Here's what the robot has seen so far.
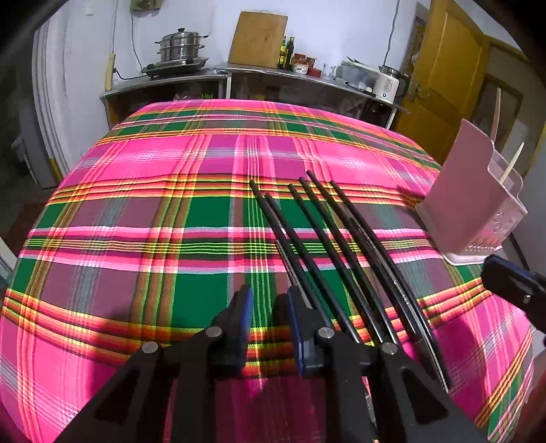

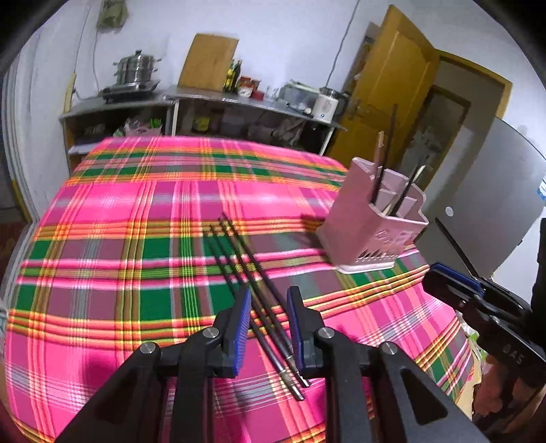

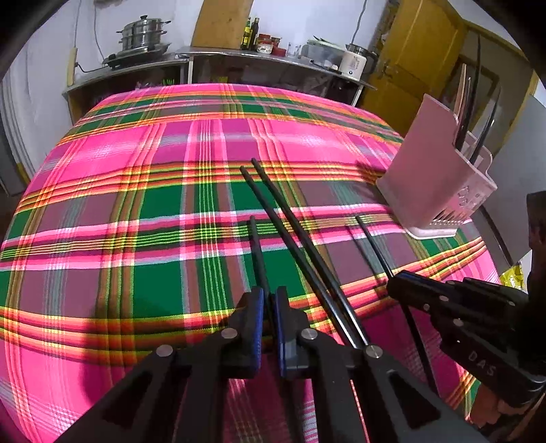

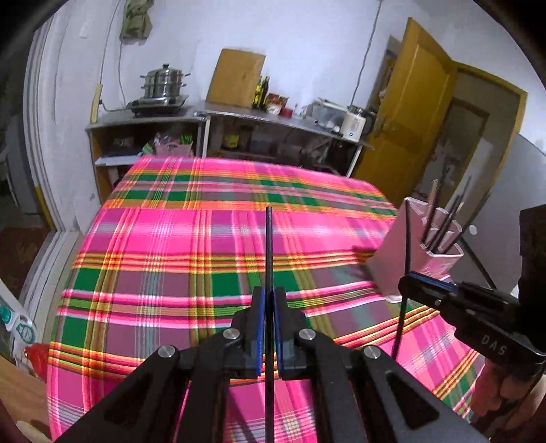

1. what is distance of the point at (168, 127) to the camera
It's roughly 98.9 cm from the lens.
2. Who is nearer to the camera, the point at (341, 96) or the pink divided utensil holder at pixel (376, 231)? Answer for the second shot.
Closer: the pink divided utensil holder at pixel (376, 231)
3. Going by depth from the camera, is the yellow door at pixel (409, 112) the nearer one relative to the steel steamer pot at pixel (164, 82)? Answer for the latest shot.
nope
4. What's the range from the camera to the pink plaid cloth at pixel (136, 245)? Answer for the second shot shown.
The depth is 22.6 cm.
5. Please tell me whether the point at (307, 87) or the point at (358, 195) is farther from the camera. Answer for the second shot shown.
The point at (307, 87) is the more distant one.
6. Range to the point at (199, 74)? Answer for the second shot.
The depth is 105.7 cm.
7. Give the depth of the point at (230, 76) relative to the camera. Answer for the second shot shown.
113.7 cm from the camera.
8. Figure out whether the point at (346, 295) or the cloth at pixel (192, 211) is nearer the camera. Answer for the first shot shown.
Closer: the point at (346, 295)
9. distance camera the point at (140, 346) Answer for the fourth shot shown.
Around 16.7 cm.
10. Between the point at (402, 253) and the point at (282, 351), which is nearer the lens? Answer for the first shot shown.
The nearer one is the point at (282, 351).
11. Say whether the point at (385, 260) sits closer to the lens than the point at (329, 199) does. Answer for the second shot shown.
yep
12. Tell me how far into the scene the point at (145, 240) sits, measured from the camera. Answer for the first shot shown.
Its depth is about 14.0 cm.
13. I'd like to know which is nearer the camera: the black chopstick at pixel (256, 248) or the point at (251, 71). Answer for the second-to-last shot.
The black chopstick at pixel (256, 248) is closest.
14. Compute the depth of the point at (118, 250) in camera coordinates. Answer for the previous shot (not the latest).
12.4 cm from the camera.
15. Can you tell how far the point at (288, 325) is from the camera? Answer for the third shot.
I'd say 8.5 cm.
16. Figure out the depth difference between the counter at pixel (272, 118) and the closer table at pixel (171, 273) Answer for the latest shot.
Close to 86.1 cm.
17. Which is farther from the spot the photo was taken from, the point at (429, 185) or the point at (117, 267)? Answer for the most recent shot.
The point at (429, 185), by depth.
